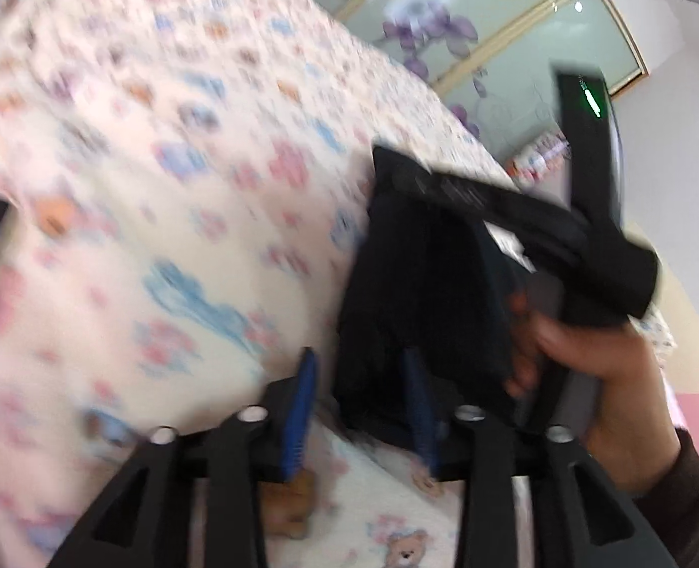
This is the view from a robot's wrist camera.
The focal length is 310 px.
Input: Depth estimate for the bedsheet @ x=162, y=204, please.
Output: Maybe 12.2 cm.
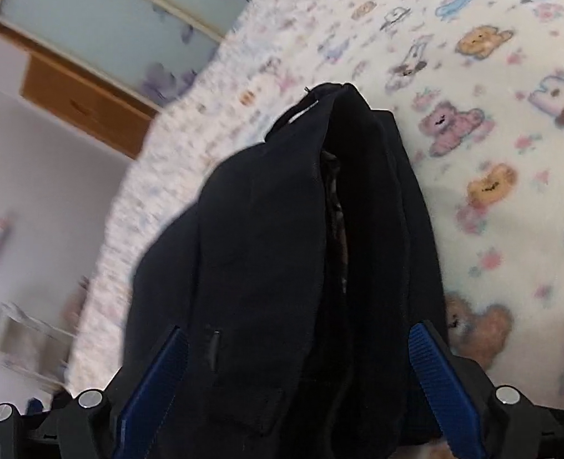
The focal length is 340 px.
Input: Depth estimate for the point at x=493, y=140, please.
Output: Maybe 13.0 cm.
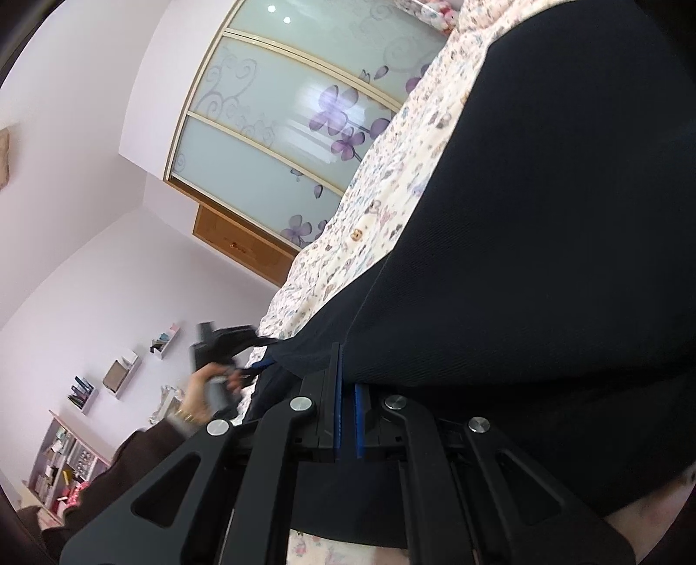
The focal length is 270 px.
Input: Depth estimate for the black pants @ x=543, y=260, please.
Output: Maybe 9.4 cm.
